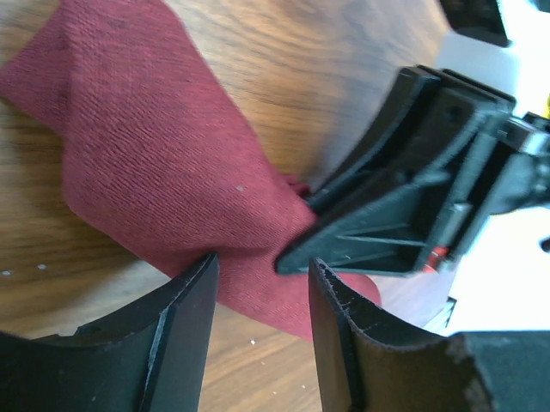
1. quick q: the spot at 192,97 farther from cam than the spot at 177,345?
yes
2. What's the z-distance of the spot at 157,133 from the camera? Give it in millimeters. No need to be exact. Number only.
103
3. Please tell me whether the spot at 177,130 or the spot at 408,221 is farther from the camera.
spot at 408,221
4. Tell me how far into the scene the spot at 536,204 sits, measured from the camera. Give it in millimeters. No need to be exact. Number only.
190
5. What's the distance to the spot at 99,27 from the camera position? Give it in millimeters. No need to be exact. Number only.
89
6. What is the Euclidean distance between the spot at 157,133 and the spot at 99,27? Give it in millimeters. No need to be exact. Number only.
31
